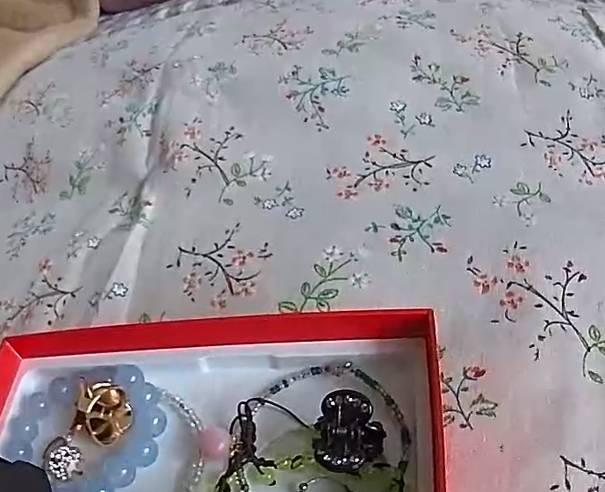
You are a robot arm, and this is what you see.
- Checking: how far is the spot at x=576, y=324 from my camera right now, in meters?
- 0.222 m.
- distance from camera to the spot at x=21, y=193, in meters?
- Estimated at 0.395 m.
- Do you think the spot at x=46, y=414 or the spot at x=438, y=36 is closer to the camera?
- The spot at x=46, y=414 is closer.
- Would you say the spot at x=302, y=281 or the spot at x=155, y=150 is farther from the camera?
- The spot at x=155, y=150 is further.
